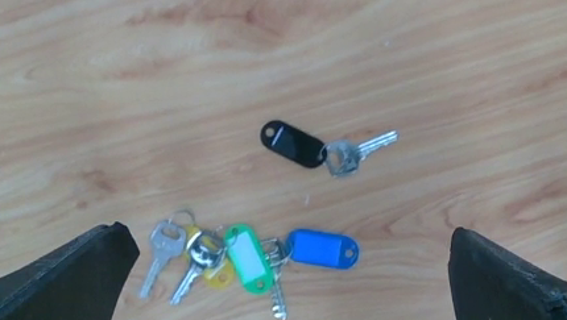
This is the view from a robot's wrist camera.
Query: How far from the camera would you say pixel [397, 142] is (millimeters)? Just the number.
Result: 392
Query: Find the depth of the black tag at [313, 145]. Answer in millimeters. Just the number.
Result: 391
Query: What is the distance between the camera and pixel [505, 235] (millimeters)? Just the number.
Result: 376
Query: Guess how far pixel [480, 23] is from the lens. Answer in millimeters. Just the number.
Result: 406
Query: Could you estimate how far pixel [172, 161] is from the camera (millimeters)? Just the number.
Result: 398
